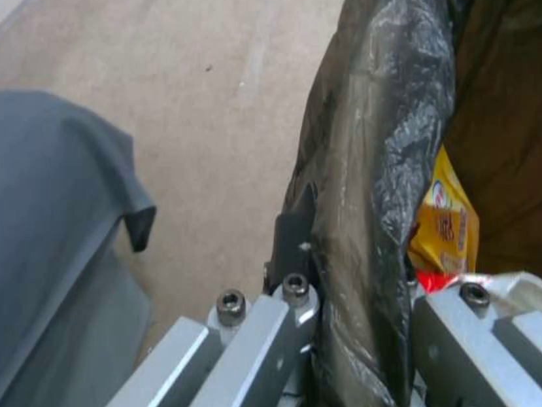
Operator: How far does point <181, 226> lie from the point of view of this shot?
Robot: About 61.9 centimetres.
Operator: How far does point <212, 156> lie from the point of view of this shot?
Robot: About 70.4 centimetres.
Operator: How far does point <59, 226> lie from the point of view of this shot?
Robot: About 33.6 centimetres.
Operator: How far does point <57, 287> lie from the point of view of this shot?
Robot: About 33.4 centimetres.
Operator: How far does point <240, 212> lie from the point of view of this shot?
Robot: About 62.4 centimetres.
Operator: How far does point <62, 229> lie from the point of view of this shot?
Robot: About 33.8 centimetres.
